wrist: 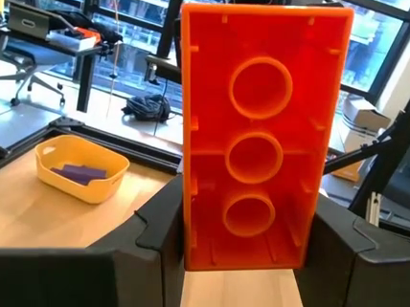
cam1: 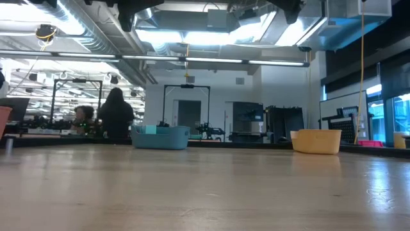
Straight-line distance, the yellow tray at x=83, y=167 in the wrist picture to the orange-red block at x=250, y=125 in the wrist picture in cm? roughly 57.2 cm
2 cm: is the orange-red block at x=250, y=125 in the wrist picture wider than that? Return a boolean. True
